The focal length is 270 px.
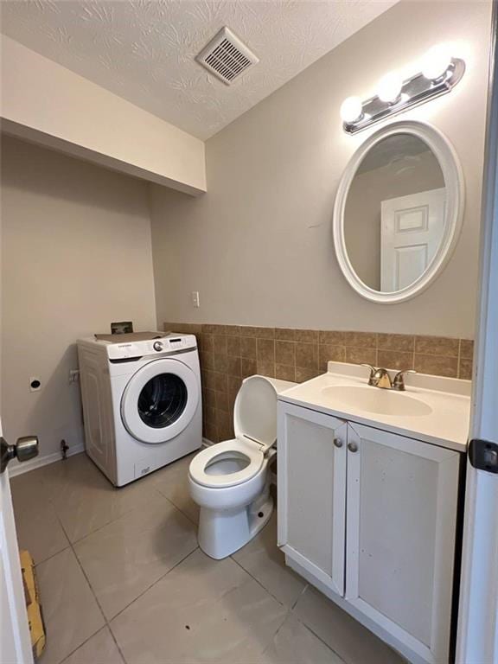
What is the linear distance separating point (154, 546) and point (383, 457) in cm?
124

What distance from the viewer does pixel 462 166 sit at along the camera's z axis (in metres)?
1.03

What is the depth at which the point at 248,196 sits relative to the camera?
1771mm

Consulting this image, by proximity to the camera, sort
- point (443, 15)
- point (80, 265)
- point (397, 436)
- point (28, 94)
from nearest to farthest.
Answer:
point (397, 436) → point (443, 15) → point (28, 94) → point (80, 265)

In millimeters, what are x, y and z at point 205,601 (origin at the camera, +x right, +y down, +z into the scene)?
(-179, 1105, 1127)

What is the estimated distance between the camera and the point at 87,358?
197 centimetres

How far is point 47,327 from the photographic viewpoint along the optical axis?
208cm

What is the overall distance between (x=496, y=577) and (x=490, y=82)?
2.99 ft

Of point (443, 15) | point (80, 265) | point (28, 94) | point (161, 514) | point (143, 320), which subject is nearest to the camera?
point (443, 15)

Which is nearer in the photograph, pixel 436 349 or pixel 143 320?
pixel 436 349

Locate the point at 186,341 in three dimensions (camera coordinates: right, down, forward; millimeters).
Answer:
(-478, 69, 2094)

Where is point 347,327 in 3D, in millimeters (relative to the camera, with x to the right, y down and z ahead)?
(497, -24, 1392)

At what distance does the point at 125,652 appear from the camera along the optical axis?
963mm

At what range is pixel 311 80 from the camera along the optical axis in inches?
55.7

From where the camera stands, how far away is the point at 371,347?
1308mm

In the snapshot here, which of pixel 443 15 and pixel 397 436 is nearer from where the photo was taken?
pixel 397 436

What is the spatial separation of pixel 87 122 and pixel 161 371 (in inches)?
57.8

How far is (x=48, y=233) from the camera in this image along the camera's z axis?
203 centimetres

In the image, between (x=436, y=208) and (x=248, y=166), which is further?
(x=248, y=166)

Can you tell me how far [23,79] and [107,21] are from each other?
46 centimetres

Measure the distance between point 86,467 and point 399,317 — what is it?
235 centimetres

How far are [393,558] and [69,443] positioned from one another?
236 cm

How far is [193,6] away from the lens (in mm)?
1095
